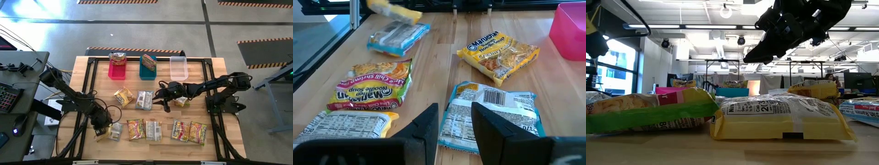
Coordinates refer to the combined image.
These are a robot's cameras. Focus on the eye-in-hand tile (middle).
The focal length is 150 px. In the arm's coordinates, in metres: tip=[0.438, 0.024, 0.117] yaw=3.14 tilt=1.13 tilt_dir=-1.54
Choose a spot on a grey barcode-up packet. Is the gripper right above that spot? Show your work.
Grey barcode-up packet: at (513, 110)
Going straight down, the gripper lands at: (457, 161)
Offset right in the picture ≈ 0.081 m
Offset up in the picture ≈ 0.050 m
Picture right, in the arm's axes = (cos(yaw), sin(yaw)) = (cos(3.14), sin(3.14)) = (-1.000, 0.002)
Picture up, in the arm's axes = (-sin(yaw), cos(yaw)) = (-0.002, -1.000)
Move = offset right × picture right + offset up × picture up = 0.081 × (-1.000, 0.002) + 0.050 × (-0.002, -1.000) = (-0.081, -0.050) m
New position = tip + move = (0.438, 0.024) + (-0.081, -0.050) = (0.357, -0.026) m
Distance to move = √((-0.081)² + (-0.050)²) = 0.095 m
Lined up (within 0.02 m)? 0.095 ≥ 0.02, so no
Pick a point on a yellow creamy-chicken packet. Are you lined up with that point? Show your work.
Yellow creamy-chicken packet: at (499, 52)
Going straight down, the gripper lands at: (457, 161)
Offset right in the picture ≈ 0.096 m
Offset up in the picture ≈ 0.182 m
Picture right, in the arm's axes = (cos(yaw), sin(yaw)) = (cos(3.14), sin(3.14)) = (-1.000, 0.002)
Picture up, in the arm's axes = (-sin(yaw), cos(yaw)) = (-0.002, -1.000)
Move = offset right × picture right + offset up × picture up = 0.096 × (-1.000, 0.002) + 0.182 × (-0.002, -1.000) = (-0.096, -0.182) m
New position = tip + move = (0.438, 0.024) + (-0.096, -0.182) = (0.342, -0.158) m
Distance to move = √((-0.096)² + (-0.182)²) = 0.206 m
Lined up (within 0.02 m)? 0.206 ≥ 0.02, so no
